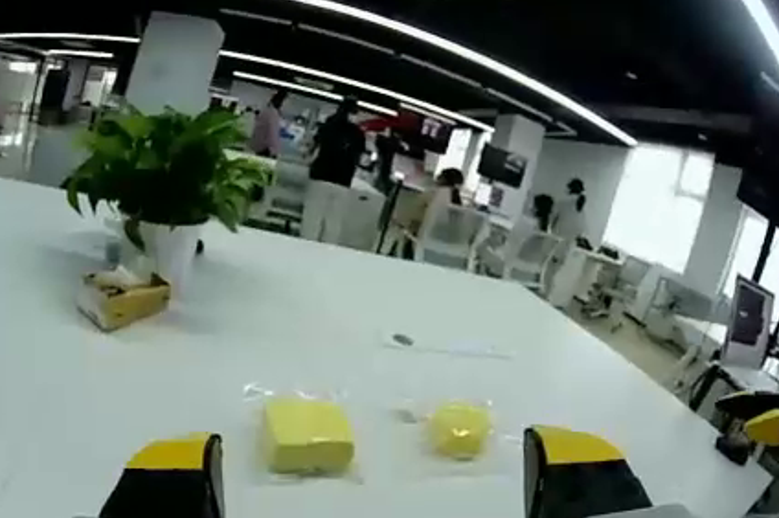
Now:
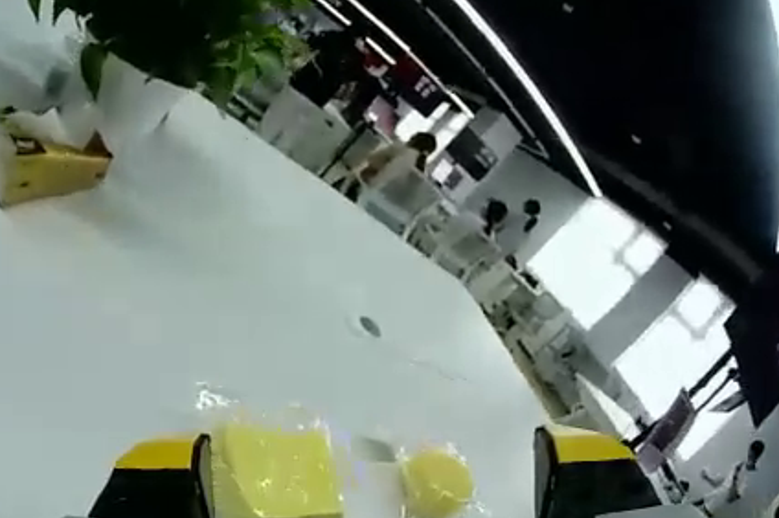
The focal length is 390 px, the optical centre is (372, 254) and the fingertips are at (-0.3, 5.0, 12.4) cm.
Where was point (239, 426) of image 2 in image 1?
[274, 397]
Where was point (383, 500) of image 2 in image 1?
[406, 446]
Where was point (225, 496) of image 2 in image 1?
[268, 443]
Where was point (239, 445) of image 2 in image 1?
[272, 407]
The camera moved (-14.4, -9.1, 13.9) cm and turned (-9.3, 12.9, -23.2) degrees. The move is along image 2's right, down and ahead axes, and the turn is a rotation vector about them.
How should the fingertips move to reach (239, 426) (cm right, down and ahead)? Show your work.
In image 1: (274, 397)
Lens distortion: large, but it has little effect on this depth
Without the rotation = (274, 397) rotated by (9.3, -12.9, 23.2) degrees = (141, 270)
Parallax in y = 270 - 426 = -156 px
Pixels from centre = 270 - 254 = 16 px
Depth = (focal length * move down - pixels from centre * move ahead) / parallax = (390 * (-9.1) - 16 * 13.9) / (-156) = (-3549 - 222.4) / (-156) = -3771.4 / (-156) = 24.2 cm
Right of the camera: about -9.3 cm
Down from the camera: about 11.9 cm
From the fingertips = (right, down, depth) - fingertips = (-9.3, 11.9, 24.2) - (-0.3, 5.0, 12.4) = (-9.0, 6.9, 11.8) cm
Between the fingers? no
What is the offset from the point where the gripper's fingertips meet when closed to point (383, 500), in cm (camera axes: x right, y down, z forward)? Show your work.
In image 1: (406, 446)
Lens distortion: too large to triangulate
Depth by eye: about 31.5 cm
Right of the camera: about 1.0 cm
Down from the camera: about 23.2 cm
From the fingertips = (right, down, depth) - fingertips = (1.0, 23.2, 31.5) - (-0.3, 5.0, 12.4) = (1.3, 18.2, 19.1) cm
Between the fingers? no
